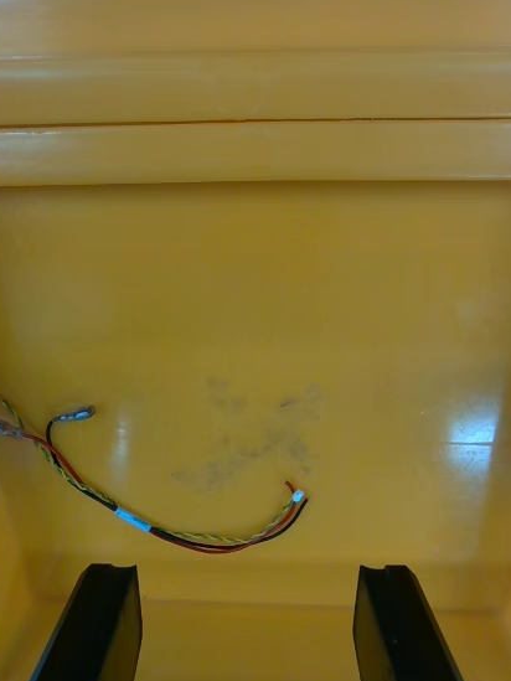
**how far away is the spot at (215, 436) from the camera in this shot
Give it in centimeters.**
Its depth is about 25.1 cm.

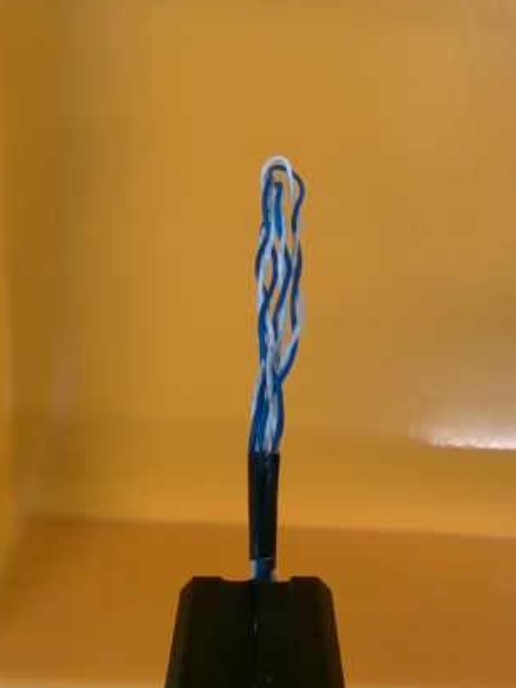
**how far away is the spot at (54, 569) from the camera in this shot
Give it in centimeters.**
Its depth is about 25.2 cm.

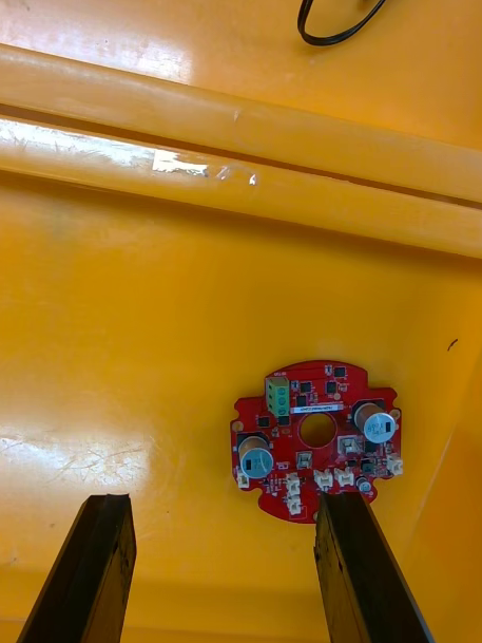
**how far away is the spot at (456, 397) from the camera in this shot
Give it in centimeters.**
Its depth is about 23.0 cm.

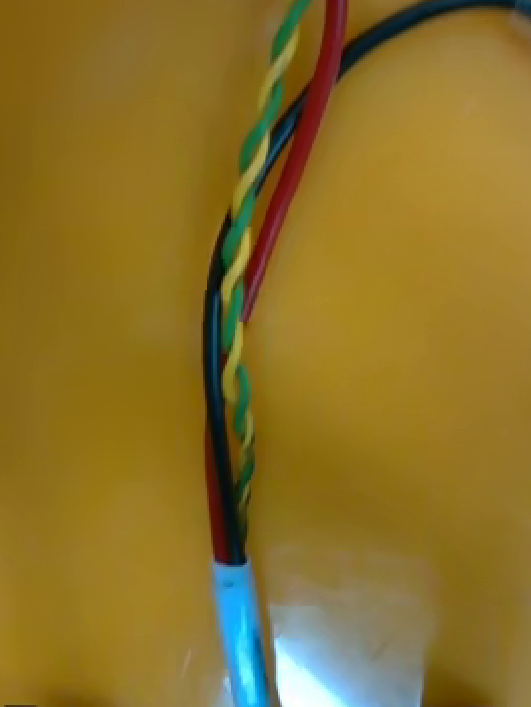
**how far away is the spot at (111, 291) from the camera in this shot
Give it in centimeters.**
Its depth is about 8.4 cm.

